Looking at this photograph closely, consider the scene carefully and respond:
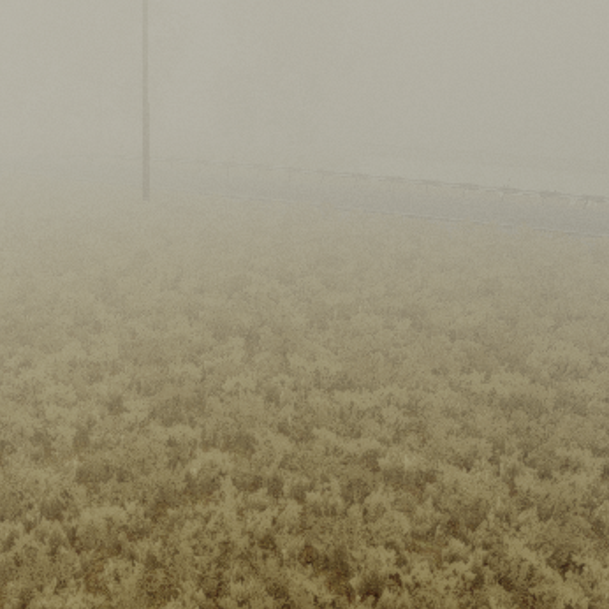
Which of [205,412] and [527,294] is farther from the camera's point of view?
[527,294]

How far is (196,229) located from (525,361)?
12150mm

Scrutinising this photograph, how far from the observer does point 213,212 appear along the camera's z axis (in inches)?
921

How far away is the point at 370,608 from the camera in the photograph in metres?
5.59

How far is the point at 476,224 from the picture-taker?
87.7 feet

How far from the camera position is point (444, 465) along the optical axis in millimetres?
8216

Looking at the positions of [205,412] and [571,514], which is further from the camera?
[205,412]

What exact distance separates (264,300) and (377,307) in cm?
290

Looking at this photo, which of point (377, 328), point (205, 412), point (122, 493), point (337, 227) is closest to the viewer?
point (122, 493)

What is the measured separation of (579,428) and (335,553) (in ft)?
17.8

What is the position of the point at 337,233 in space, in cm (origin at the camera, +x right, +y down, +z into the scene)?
(101, -250, 2077)

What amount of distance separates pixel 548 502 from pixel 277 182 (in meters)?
28.4

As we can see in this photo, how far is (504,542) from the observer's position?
6554mm

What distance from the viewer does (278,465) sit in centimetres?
798

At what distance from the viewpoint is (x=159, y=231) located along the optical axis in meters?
18.5

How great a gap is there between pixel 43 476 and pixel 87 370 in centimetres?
331

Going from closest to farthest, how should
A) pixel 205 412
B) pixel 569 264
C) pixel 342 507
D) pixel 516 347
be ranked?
pixel 342 507 → pixel 205 412 → pixel 516 347 → pixel 569 264

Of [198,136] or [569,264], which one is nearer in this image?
[569,264]

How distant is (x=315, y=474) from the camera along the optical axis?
745cm

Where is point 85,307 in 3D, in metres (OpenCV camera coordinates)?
(-4.86, 0.07, 11.84)

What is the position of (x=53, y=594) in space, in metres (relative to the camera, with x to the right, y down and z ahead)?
(-2.52, 2.92, 5.21)

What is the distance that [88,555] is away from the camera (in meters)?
5.66
